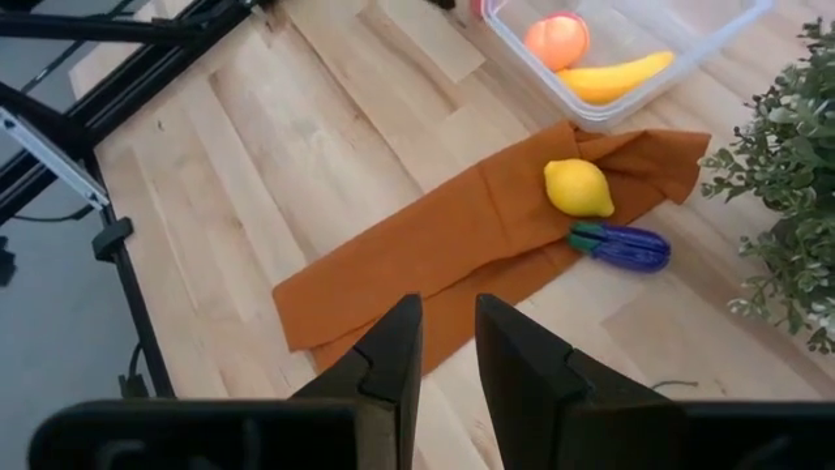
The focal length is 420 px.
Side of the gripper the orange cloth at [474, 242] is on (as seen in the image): right
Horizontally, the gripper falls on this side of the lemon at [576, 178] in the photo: left
